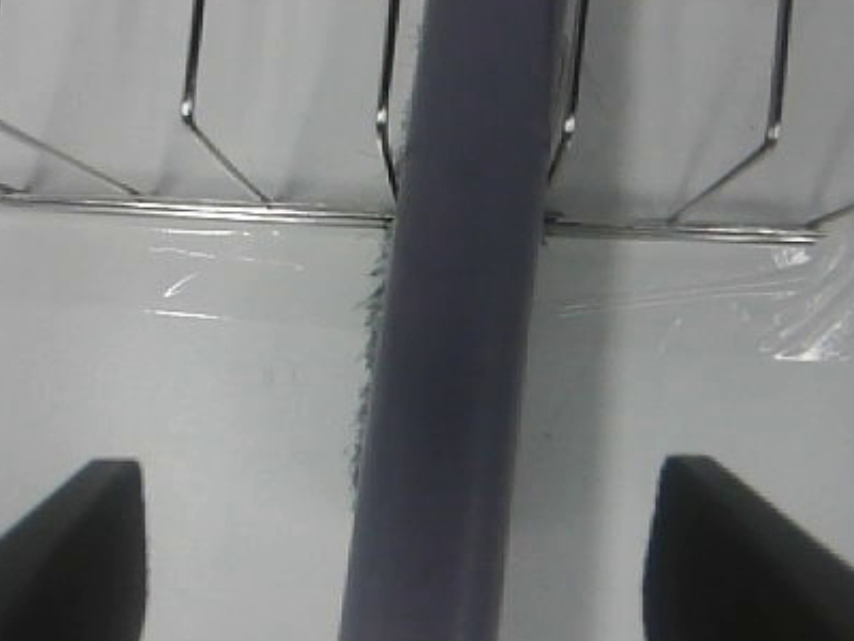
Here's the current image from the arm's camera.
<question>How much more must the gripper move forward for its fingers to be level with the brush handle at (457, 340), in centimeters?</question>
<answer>8.9 centimeters.</answer>
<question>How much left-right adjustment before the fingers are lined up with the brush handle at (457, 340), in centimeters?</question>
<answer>Right: 1.4 centimeters.</answer>
